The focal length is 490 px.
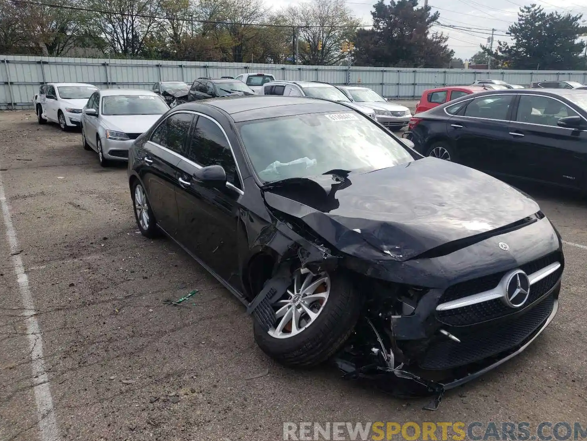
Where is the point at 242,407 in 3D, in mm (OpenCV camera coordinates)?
(-310, 1144, 3020)

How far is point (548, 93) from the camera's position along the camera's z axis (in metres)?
7.46

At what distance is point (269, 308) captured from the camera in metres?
3.36

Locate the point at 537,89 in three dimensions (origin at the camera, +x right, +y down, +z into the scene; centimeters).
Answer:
(382, -204, 772)

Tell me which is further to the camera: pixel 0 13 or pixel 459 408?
pixel 0 13

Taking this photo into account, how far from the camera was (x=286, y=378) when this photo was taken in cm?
329

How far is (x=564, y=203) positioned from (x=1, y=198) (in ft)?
29.6

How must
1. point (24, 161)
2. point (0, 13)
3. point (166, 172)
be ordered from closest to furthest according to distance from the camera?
1. point (166, 172)
2. point (24, 161)
3. point (0, 13)

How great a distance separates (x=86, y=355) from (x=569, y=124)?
22.2ft

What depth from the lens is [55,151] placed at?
1308cm

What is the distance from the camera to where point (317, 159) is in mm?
4101

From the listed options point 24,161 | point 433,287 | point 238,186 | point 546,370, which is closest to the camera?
point 433,287

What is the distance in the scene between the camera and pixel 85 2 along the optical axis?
4492 cm

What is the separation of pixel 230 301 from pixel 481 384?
221 centimetres

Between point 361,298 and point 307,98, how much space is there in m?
2.73

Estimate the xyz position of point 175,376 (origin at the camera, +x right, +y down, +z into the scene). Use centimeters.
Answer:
(-80, 106, 334)

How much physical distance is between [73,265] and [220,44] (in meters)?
48.4

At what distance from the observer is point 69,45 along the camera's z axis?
4677cm

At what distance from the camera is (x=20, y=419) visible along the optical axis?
2977 mm

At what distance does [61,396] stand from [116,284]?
1.78 meters

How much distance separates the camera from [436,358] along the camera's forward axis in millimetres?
2827

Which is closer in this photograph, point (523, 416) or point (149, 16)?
point (523, 416)

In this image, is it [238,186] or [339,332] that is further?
[238,186]
